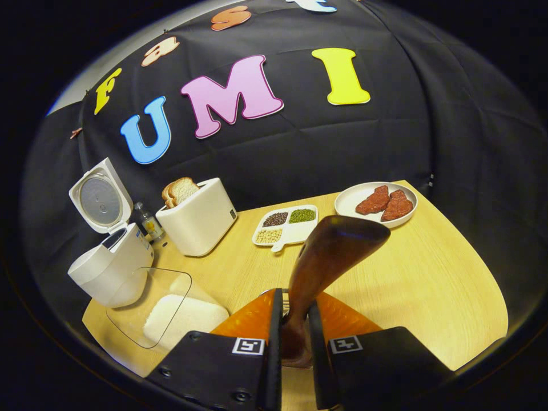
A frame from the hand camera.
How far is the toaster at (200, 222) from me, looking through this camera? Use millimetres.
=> 430 millimetres
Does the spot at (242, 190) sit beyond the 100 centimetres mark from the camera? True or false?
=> false
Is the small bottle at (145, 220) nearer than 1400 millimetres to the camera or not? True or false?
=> true
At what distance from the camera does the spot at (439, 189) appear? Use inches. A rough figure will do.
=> 21 inches
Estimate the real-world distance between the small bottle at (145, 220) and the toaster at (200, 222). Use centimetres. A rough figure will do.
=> 37 centimetres
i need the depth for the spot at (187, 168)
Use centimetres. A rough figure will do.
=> 68 centimetres
